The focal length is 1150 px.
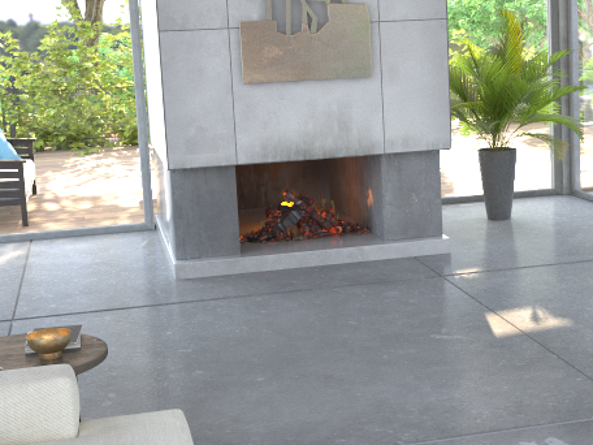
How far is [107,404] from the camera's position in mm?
5554

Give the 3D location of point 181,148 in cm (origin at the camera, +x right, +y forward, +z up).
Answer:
(-78, 799, 51)

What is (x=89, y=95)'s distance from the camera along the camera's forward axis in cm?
993

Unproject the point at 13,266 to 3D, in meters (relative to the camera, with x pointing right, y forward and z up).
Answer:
(-2.12, 8.94, -0.32)

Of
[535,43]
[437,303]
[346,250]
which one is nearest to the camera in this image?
[437,303]

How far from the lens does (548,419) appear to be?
4.93 m

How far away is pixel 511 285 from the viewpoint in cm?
735

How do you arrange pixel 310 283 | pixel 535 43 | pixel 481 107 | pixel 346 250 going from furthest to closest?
pixel 535 43, pixel 481 107, pixel 346 250, pixel 310 283

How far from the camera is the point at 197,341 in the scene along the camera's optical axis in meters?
6.53

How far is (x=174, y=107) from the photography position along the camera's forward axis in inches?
312

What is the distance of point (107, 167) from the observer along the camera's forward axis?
10.1m

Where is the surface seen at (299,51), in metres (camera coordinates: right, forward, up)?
(0.02, 7.98, 1.19)

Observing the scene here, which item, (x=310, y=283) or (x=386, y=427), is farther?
(x=310, y=283)

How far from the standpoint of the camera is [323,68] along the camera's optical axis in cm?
804

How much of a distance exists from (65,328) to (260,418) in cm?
94

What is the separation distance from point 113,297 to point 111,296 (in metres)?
0.05

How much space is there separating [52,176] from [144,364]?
4.21 m

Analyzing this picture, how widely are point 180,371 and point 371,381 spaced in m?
1.02

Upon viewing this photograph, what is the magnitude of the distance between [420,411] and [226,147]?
3372mm

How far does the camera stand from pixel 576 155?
10594mm

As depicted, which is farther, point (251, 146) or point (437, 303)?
point (251, 146)

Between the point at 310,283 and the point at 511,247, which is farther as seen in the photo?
the point at 511,247

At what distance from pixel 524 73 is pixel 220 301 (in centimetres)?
374
